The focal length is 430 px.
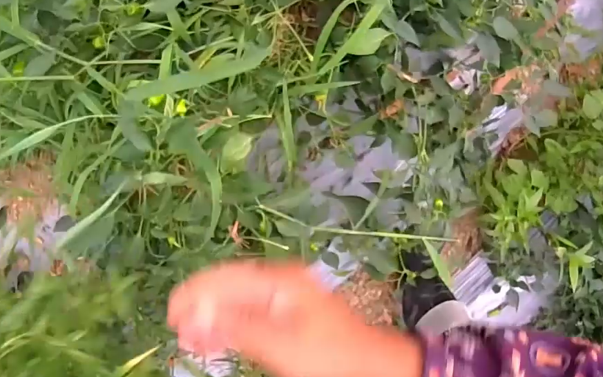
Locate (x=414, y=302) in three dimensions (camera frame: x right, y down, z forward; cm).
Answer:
(24.4, 23.9, 86.5)

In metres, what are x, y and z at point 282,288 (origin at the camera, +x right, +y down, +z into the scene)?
(-0.011, 0.058, 0.244)

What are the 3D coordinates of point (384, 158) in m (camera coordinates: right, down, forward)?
(0.155, -0.059, 0.791)

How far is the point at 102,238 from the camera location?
43.8cm

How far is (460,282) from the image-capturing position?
98.2 cm

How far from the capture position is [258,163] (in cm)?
80.0

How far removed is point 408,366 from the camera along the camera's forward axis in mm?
247

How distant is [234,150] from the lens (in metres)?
0.48

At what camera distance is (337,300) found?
24.0cm

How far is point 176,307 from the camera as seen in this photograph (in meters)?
0.26

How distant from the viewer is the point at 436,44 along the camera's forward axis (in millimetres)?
675

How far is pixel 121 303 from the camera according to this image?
49.6cm
